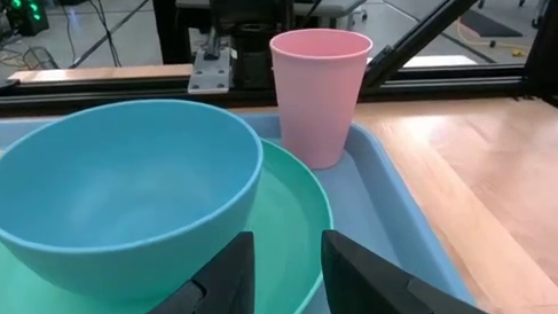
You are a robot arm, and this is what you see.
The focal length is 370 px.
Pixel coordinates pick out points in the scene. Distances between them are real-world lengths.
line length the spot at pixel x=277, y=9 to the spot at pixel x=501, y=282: 32.9 cm
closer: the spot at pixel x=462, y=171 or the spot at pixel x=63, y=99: The spot at pixel x=462, y=171
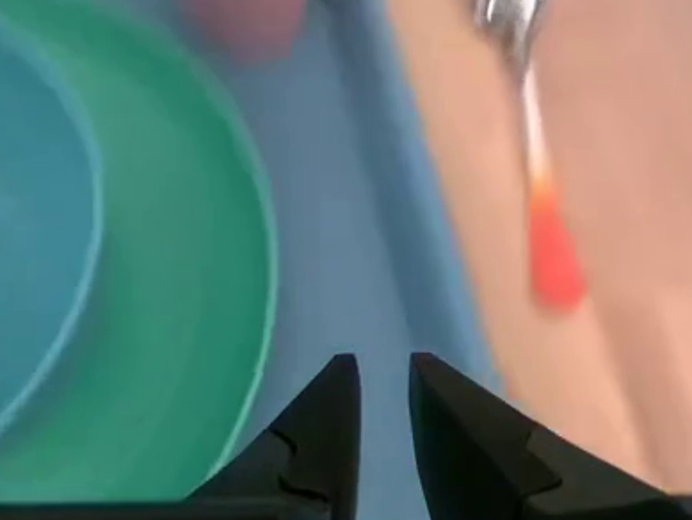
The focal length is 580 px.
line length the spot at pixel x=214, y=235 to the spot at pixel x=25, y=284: 7.1 cm
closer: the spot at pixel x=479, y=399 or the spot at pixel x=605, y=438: The spot at pixel x=479, y=399
